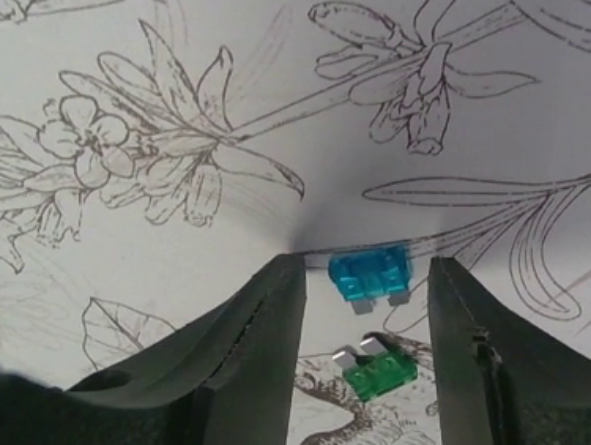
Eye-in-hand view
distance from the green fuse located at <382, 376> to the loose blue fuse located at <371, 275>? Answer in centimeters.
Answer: 3.9 centimeters
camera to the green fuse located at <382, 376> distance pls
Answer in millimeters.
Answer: 175 millimeters
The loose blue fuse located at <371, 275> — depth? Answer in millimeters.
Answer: 152 millimeters
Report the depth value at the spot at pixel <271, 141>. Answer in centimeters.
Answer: 13.4 centimeters
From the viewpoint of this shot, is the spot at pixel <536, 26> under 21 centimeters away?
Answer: Yes
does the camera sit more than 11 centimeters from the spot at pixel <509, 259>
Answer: Yes
